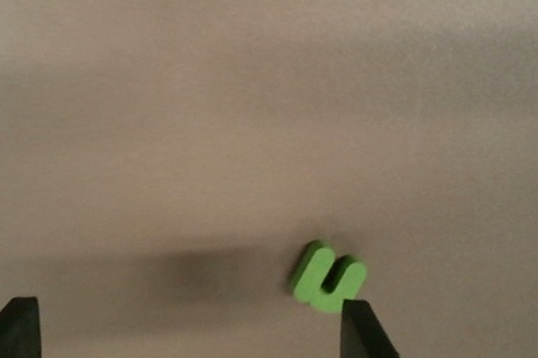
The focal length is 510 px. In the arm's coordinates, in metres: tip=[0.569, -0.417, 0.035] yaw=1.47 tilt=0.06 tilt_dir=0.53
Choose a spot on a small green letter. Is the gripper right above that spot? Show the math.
Small green letter: pixel (329, 276)
Going straight down, the gripper lands at: (192, 277)
Error right in the picture ≈ 0.054 m
Error up in the picture ≈ -0.001 m
Picture right, in the arm's axes = (cos(yaw), sin(yaw)) = (cos(1.47), sin(1.47)) = (0.101, 0.995)
Picture up, in the arm's axes = (-sin(yaw), cos(yaw)) = (-0.995, 0.101)
Move = error right × picture right + error up × picture up = 0.054 × (0.101, 0.995) + (-0.001) × (-0.995, 0.101) = (0.006, 0.054) m
Target = tip + move = (0.569, -0.417) + (0.006, 0.054) = (0.575, -0.363) m
Distance to move = √(0.006² + 0.054²) = 0.054 m
Lined up (within 0.02 m)? 0.054 ≥ 0.02, so no
